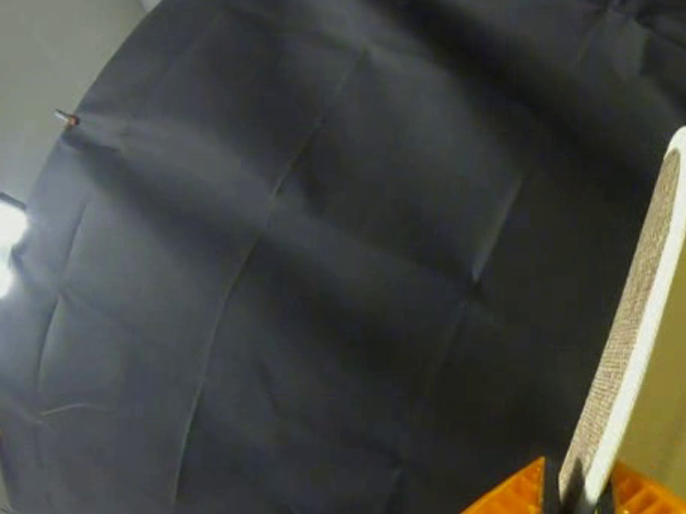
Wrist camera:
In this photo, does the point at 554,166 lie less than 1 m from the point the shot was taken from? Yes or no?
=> yes
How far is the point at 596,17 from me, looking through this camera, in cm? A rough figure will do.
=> 71 cm
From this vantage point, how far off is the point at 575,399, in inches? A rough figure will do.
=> 27 in
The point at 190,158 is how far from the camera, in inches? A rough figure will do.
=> 36 in
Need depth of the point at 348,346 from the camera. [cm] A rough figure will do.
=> 79 cm
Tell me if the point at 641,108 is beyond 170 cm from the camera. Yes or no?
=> no
